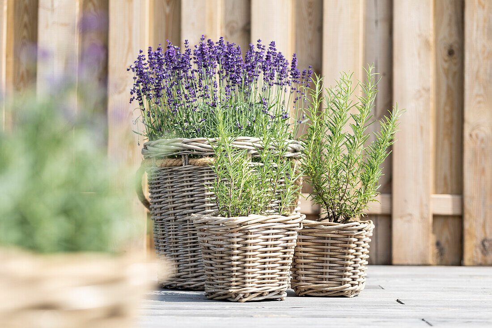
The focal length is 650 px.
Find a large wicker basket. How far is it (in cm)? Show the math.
Pixel: (184, 200)
Edge pixels: (165, 286), (199, 138)
Apparent size = √((199 - 165)² + (286 - 138)²) = 152 px
Physical size ≈ 36.1 cm
Depth = focal length × physical size / apparent size = 650 × 36.1 / 152 = 154.4 cm
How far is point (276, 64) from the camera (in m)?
1.644
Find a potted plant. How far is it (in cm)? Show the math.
Pixel: (194, 132)
Edge pixels: (159, 280), (239, 48)
Apparent size = √((239 - 159)² + (280 - 48)²) = 245 px
Physical size ≈ 60.1 cm
Depth = focal length × physical size / apparent size = 650 × 60.1 / 245 = 159.4 cm
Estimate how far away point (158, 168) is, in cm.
158.2
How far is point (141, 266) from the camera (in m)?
0.882
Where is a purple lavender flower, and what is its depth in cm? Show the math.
Pixel: (215, 87)
Edge pixels: (129, 91), (308, 84)
Apparent size = √((308 - 129)² + (91 - 84)²) = 179 px
Physical size ≈ 44.3 cm
Depth = focal length × physical size / apparent size = 650 × 44.3 / 179 = 160.9 cm
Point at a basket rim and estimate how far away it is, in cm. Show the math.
Pixel: (206, 146)
Edge pixels: (143, 146), (299, 145)
Apparent size = √((299 - 143)² + (146 - 145)²) = 156 px
Physical size ≈ 36.2 cm
Depth = focal length × physical size / apparent size = 650 × 36.2 / 156 = 150.8 cm
